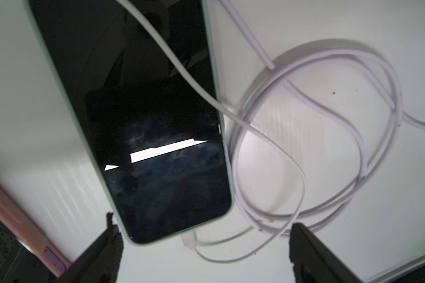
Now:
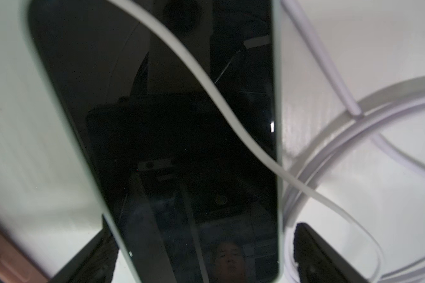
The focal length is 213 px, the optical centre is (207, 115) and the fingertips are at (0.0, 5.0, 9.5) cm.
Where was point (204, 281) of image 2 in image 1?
[173, 214]
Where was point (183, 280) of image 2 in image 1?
[155, 214]
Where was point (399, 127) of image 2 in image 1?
[303, 76]
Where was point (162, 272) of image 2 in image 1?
[138, 207]
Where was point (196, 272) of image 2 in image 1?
[166, 206]
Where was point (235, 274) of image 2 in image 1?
[198, 206]
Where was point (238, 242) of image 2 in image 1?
[197, 175]
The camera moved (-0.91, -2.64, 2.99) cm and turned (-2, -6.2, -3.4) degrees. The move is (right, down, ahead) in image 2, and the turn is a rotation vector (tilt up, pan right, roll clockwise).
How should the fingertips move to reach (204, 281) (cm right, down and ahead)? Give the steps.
In image 1: (173, 214)
Lens distortion: small
Without the rotation = (173, 214) rotated by (2, 6.2, 3.4) degrees = (191, 202)
Shift in y = 202 − 281 = -79 px
Pixels from centre = 202 − 115 = 87 px
Depth = (focal length × move down − pixels from centre × move ahead) / shift = (213 × (-2.64) − 87 × 2.99) / (-79) = (-562.32 − 260.13) / (-79) = -822.45 / (-79) = 10.4 cm
Right of the camera ≈ -0.1 cm
Down from the camera ≈ 7.6 cm
Offset = (right, down, depth) − fingertips = (-0.1, 7.6, 10.4) − (0.0, 5.0, 9.5) = (-0.1, 2.6, 0.9) cm
If I closed now, would that point be between the fingertips? no
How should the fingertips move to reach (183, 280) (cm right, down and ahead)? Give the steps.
In image 1: (155, 214)
Lens distortion: small
Without the rotation = (155, 214) rotated by (2, 6.2, 3.4) degrees = (174, 201)
Shift in y = 201 − 280 = -79 px
Pixels from centre = 201 − 115 = 86 px
Depth = (focal length × move down − pixels from centre × move ahead) / shift = (213 × (-2.64) − 86 × 2.99) / (-79) = (-562.32 − 257.14) / (-79) = -819.46 / (-79) = 10.4 cm
Right of the camera ≈ -1.2 cm
Down from the camera ≈ 7.6 cm
Offset = (right, down, depth) − fingertips = (-1.2, 7.6, 10.4) − (0.0, 5.0, 9.5) = (-1.2, 2.6, 0.9) cm
If I closed now, would that point be between the fingertips? no
